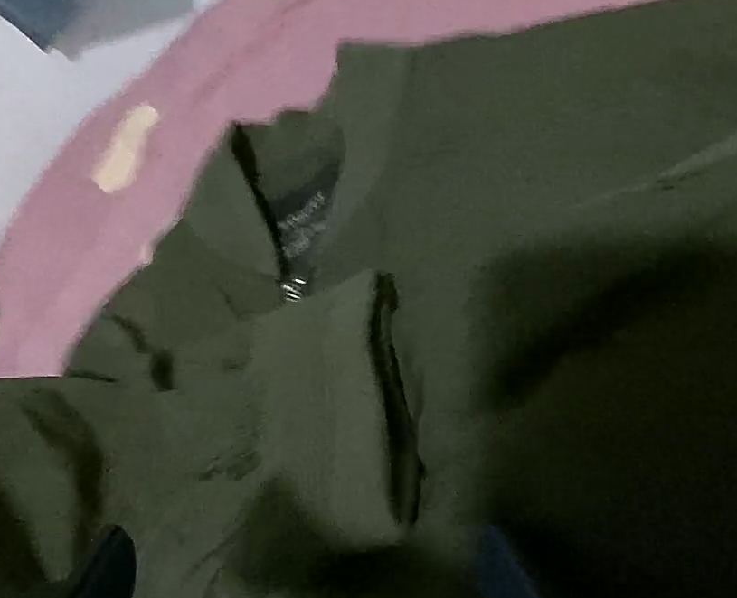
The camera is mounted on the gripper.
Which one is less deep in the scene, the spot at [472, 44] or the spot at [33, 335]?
The spot at [472, 44]
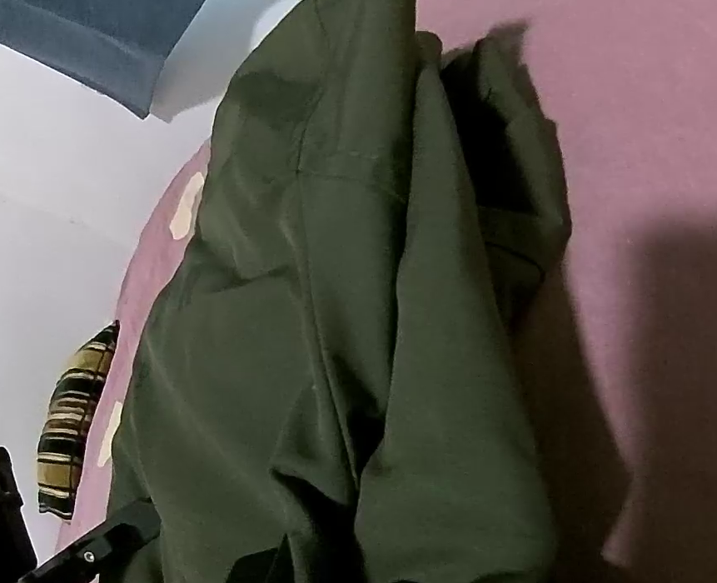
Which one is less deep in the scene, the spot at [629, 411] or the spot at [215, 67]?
The spot at [629, 411]
